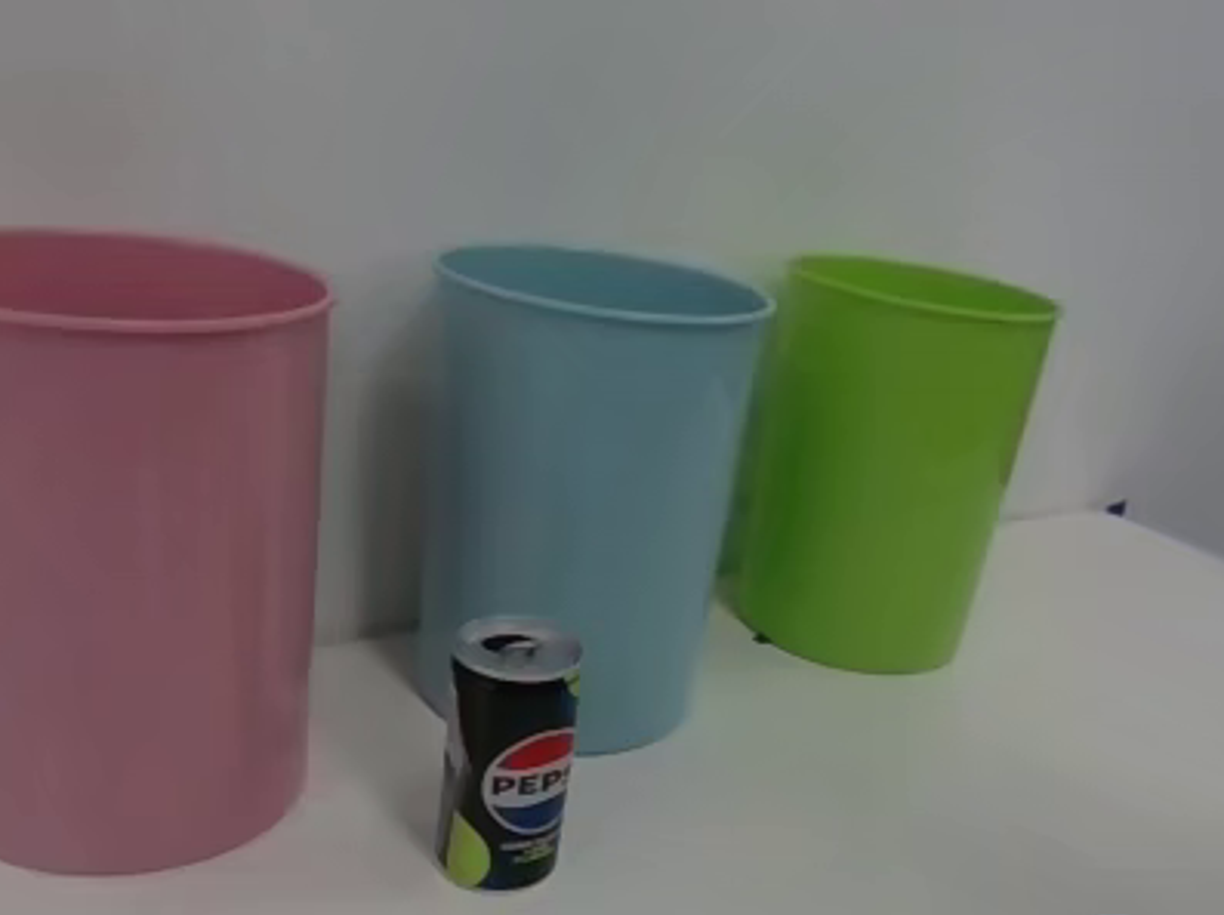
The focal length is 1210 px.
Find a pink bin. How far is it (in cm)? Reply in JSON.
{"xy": [103, 543], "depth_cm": 41.6}
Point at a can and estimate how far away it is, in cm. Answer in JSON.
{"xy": [513, 753], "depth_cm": 47.0}
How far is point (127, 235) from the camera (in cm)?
50.9
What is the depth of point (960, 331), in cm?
64.3
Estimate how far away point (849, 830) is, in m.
0.571
